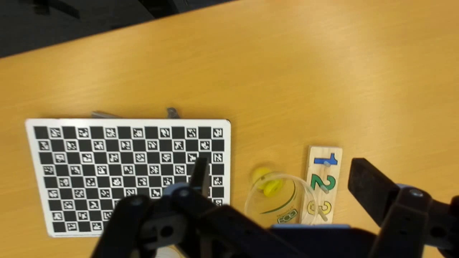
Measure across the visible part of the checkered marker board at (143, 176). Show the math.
Physical size ≈ 29.8 cm
Opposite edges: (36, 178), (229, 176)
Size in the image = √((229 - 36)² + (178 - 176)²) = 193 px
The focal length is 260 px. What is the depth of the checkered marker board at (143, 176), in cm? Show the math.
Distance = focal length · physical size / size in the image = 260 · 29.8 / 193 = 40.1 cm
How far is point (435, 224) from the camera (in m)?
0.111
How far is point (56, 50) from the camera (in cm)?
38.5
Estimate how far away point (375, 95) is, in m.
0.418
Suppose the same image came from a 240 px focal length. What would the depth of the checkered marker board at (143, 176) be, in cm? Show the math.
Distance = focal length · physical size / size in the image = 240 · 29.8 / 193 = 37.1 cm
